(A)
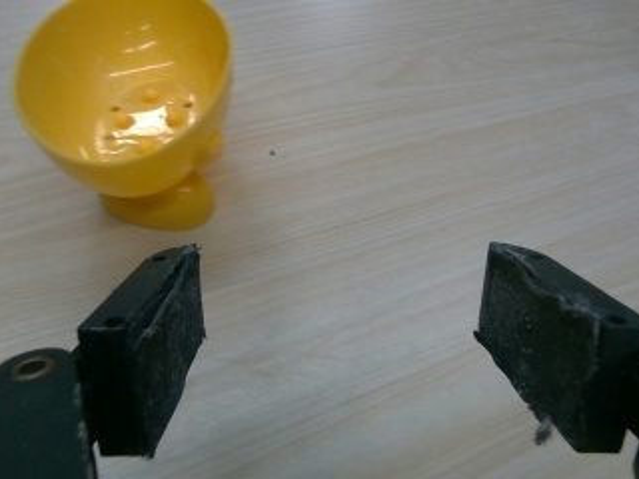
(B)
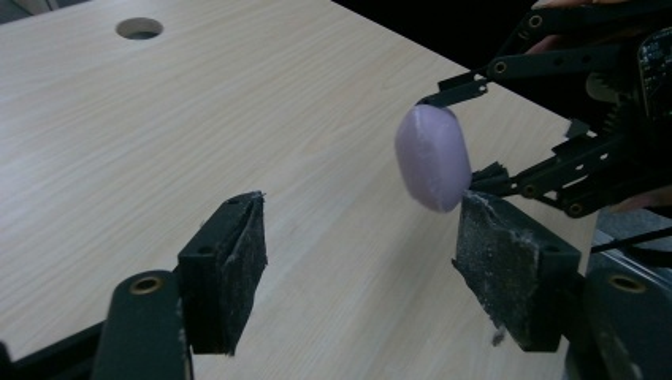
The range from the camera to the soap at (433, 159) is 15 centimeters.
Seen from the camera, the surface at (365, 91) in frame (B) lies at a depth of 40 centimeters.
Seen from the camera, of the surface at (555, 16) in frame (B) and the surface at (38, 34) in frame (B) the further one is the surface at (38, 34) in frame (B).
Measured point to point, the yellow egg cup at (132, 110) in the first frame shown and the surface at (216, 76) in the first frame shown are 4 centimeters apart.
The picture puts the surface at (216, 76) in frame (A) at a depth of 19 centimeters.
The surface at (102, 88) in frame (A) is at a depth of 19 centimeters.
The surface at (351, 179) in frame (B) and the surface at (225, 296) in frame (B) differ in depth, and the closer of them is the surface at (225, 296) in frame (B).
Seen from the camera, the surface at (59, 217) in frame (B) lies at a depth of 24 centimeters.
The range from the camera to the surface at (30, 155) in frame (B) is 27 centimeters.
